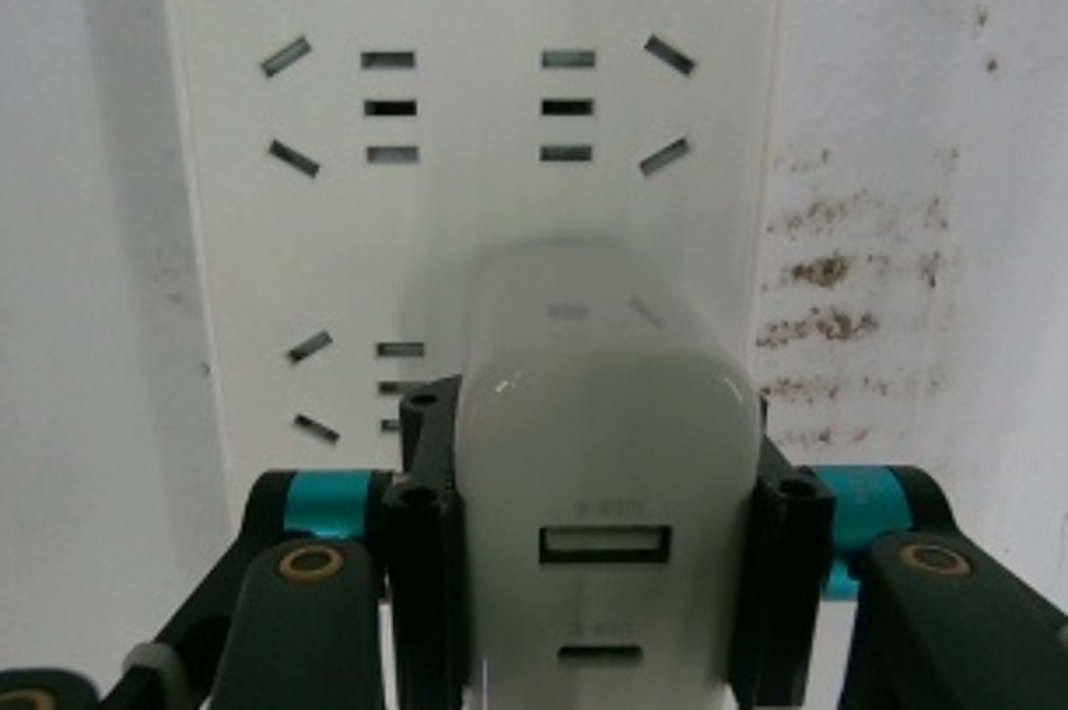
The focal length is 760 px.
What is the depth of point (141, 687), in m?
0.063
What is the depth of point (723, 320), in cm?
11.9
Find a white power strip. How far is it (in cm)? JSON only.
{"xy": [439, 120], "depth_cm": 10.9}
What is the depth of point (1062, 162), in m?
0.138
